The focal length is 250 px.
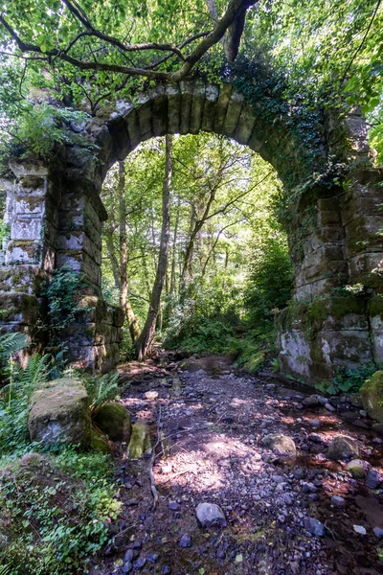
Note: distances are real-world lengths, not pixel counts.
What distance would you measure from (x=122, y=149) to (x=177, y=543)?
6167 millimetres

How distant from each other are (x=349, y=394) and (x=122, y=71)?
16.5 feet

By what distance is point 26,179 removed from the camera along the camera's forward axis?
3725 mm

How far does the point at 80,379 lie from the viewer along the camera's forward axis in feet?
9.11

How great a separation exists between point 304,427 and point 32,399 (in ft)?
8.53

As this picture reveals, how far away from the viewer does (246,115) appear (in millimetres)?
5523

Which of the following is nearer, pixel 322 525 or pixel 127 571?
pixel 127 571

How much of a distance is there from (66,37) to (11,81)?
987 millimetres

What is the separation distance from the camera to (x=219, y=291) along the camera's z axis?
1111 cm

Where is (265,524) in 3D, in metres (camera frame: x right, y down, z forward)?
(0.42, 1.34, 1.43)

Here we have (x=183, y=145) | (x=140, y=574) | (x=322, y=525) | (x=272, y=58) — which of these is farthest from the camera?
(x=183, y=145)

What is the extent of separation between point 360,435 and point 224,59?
6770 millimetres

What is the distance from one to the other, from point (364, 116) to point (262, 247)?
4.00m

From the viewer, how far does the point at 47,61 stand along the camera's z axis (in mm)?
3564

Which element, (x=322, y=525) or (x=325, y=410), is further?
(x=325, y=410)

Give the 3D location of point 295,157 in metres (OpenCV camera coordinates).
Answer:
(2.01, -2.50, 4.91)

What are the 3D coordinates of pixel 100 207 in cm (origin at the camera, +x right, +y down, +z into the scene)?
(-169, -148, 470)

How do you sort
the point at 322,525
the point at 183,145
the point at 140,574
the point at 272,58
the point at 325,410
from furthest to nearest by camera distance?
the point at 183,145 > the point at 272,58 > the point at 325,410 > the point at 322,525 > the point at 140,574

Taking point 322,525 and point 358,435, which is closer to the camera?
point 322,525

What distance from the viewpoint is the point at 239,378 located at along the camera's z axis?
511 centimetres

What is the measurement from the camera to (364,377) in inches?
134

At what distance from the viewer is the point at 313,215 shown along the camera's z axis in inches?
177

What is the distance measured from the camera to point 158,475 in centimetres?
195
